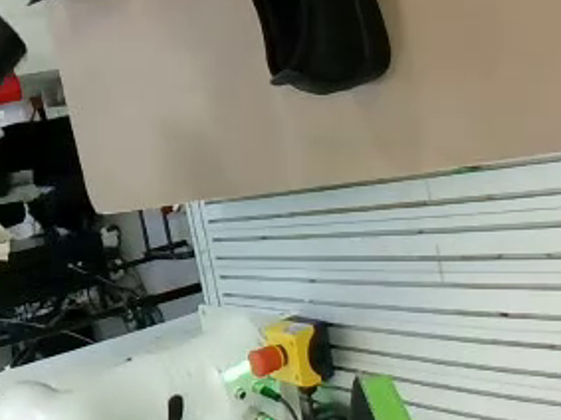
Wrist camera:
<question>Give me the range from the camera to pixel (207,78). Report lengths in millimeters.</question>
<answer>Around 804 mm</answer>
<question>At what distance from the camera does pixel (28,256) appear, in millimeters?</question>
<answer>Around 3085 mm</answer>
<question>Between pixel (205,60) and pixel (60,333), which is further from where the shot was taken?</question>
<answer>Pixel (60,333)</answer>
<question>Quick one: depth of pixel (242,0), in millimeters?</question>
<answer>Around 721 mm</answer>
